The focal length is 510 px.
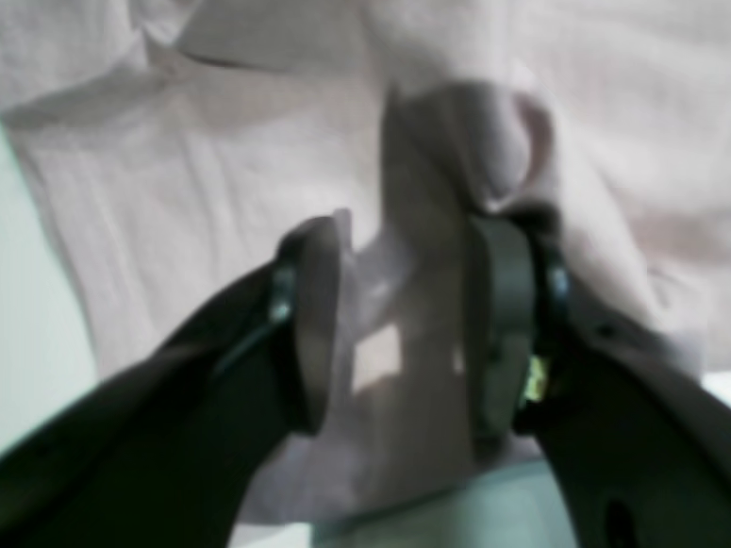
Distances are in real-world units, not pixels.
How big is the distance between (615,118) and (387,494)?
0.11 metres

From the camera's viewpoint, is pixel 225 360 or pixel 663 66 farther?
pixel 663 66

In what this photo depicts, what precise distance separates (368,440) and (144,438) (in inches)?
2.73

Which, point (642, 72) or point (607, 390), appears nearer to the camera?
point (607, 390)

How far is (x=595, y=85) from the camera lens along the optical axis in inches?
4.93

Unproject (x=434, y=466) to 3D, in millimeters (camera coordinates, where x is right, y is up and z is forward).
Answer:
(17, -47, 122)

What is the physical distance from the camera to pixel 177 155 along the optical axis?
0.15 metres

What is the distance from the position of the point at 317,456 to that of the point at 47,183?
0.12 metres

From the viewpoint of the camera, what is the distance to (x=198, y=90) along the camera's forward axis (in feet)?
0.48

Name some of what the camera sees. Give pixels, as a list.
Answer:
- shirt (462, 145)

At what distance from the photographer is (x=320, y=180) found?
0.14 m

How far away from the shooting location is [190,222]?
14.5cm

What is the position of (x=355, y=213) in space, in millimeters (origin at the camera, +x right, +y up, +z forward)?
(-2, 16, 134)

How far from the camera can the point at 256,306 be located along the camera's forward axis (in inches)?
3.61

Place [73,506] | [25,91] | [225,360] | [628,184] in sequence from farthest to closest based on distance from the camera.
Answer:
[25,91], [628,184], [225,360], [73,506]

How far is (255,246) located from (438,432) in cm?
6.7

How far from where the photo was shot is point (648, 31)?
0.13m

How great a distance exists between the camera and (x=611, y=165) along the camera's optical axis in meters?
0.12
